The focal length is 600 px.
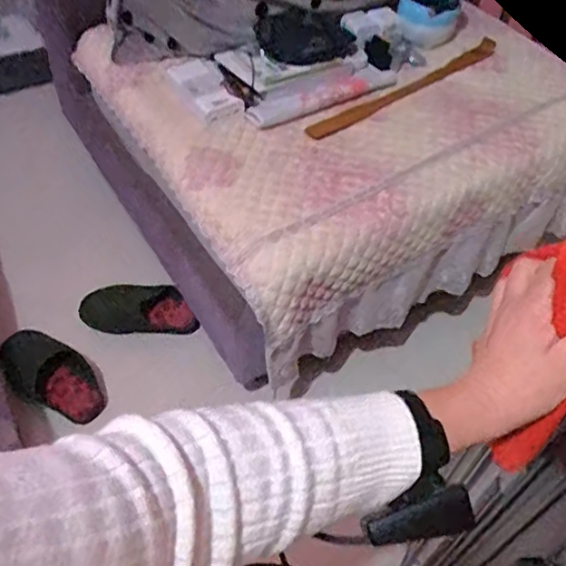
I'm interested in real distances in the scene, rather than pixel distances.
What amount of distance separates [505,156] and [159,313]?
29.01 inches

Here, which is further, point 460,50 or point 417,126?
point 460,50

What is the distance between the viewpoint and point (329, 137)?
102.4 centimetres

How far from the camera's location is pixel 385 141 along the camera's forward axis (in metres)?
1.031

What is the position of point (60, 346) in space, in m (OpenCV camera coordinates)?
(-0.437, 0.125, 1.168)

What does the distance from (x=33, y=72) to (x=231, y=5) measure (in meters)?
1.092

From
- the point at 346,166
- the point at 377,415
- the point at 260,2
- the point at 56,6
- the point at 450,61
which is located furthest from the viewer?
the point at 56,6

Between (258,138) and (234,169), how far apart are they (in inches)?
3.41

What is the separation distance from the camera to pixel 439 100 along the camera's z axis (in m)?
1.101

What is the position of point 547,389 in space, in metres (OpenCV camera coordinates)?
(0.177, 0.071, 0.398)

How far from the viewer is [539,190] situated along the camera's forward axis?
3.613 feet

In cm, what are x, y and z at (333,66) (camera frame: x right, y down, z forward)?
(9.4, -40.4, 111.2)

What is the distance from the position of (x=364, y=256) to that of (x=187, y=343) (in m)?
0.510

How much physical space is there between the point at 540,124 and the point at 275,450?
3.210ft

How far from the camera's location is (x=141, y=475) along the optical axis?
0.861 feet

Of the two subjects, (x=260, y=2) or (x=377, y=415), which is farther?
(x=260, y=2)

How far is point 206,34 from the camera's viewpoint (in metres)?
1.123

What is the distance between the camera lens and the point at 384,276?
0.984m

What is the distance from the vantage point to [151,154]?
1.008 metres

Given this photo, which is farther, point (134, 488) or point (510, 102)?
point (510, 102)

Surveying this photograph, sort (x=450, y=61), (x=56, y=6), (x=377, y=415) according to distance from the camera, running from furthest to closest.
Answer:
(x=56, y=6), (x=450, y=61), (x=377, y=415)

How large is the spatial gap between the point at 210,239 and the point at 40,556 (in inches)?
28.71

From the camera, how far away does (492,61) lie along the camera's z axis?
3.905 feet
